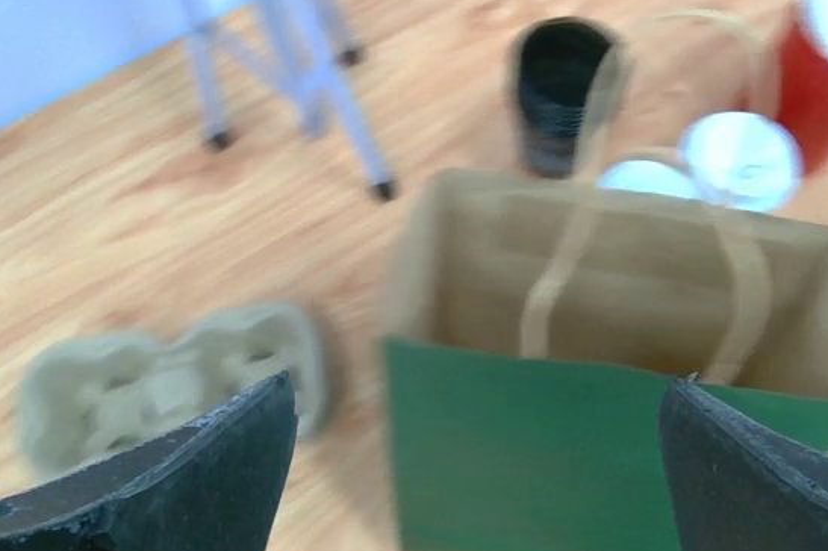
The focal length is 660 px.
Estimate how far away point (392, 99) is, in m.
0.64
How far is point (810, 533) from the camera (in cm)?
8.2
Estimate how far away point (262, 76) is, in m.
0.65
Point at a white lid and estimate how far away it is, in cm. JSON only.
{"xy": [740, 152], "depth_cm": 51.2}
